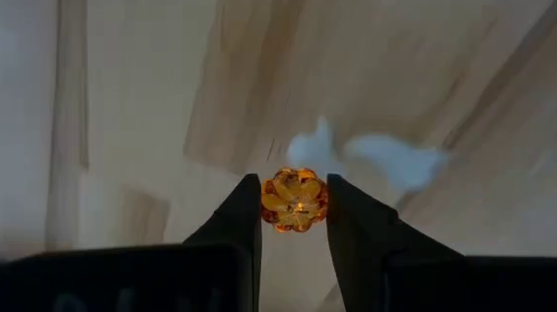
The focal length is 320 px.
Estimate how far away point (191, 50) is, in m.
0.111
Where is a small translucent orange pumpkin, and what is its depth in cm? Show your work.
Position in the image: (295, 190)
Opposite edges: (294, 169), (294, 230)
Size in the image = 230 - 169 = 61 px
True size: about 1.9 cm
Distance from the camera = focal length * true size / size in the image = 320 * 1.9 / 61 = 10.0 cm
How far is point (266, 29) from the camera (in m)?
0.104
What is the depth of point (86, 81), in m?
0.122
